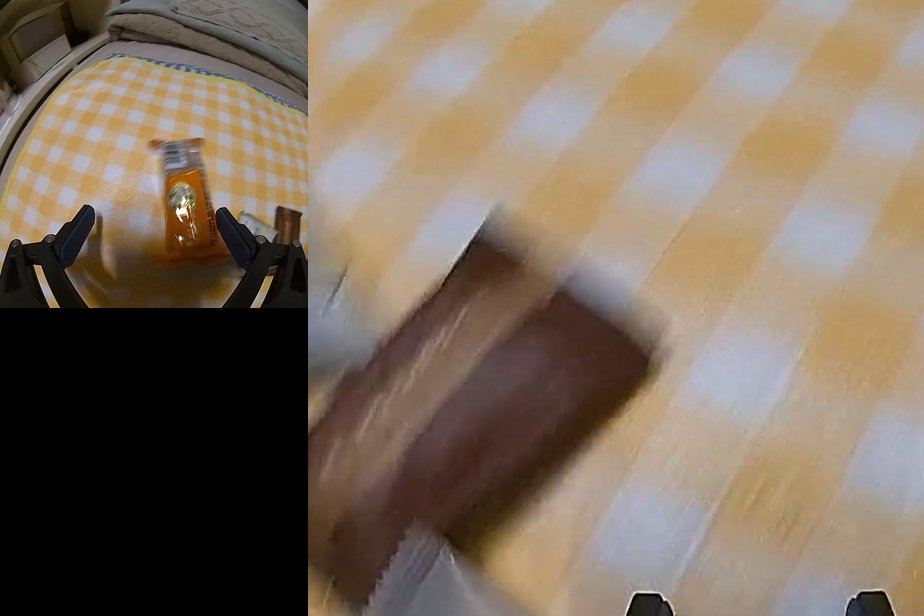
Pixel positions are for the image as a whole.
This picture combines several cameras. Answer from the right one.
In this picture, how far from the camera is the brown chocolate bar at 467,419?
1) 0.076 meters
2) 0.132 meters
2

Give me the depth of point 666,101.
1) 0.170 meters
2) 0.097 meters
1

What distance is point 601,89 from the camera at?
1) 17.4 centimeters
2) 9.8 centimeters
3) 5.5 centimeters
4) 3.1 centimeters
1

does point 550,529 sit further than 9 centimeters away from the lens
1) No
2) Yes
2

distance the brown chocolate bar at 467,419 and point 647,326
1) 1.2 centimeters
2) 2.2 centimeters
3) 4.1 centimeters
3

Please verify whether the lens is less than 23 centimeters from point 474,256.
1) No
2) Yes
2

